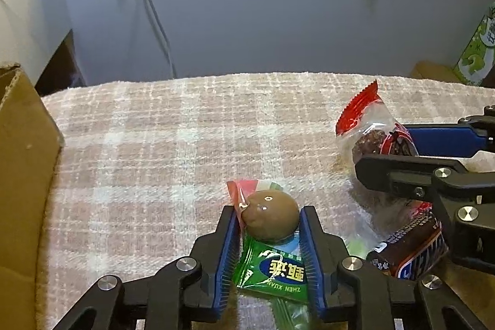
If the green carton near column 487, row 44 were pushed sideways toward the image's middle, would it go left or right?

left

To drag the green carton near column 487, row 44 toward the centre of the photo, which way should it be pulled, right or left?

left

